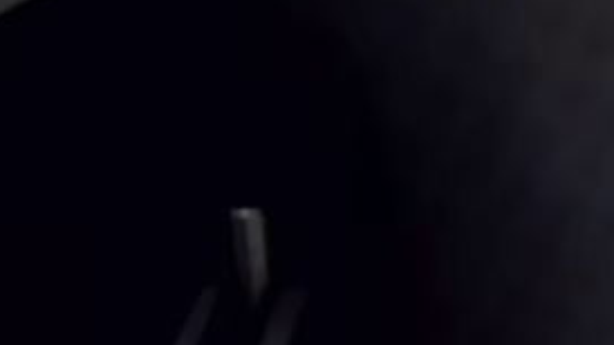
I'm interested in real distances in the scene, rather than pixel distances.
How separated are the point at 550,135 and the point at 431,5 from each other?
1.41 inches

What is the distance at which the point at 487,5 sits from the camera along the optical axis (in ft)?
0.521

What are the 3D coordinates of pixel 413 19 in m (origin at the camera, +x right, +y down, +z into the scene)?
(0.020, -0.029, 0.161)

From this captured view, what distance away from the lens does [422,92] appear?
0.547ft

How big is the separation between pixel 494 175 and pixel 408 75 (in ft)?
0.090

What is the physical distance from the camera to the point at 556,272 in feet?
0.590

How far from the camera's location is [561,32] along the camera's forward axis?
0.524 feet

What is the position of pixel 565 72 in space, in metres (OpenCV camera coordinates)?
(0.050, -0.020, 0.162)

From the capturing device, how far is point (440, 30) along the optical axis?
0.162 metres

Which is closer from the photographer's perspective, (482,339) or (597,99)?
(597,99)

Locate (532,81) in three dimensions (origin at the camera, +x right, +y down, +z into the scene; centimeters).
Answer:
(4.4, -1.8, 16.4)

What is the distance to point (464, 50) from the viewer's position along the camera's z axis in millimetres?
163

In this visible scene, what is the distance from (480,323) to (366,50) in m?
0.067

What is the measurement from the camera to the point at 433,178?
17.4 cm

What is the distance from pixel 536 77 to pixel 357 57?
1.39 inches

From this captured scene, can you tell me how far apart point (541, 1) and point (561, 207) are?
1.74 inches

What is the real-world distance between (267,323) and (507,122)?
0.204ft

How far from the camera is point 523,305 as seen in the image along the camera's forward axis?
0.602 feet

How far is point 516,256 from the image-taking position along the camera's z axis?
0.179 m
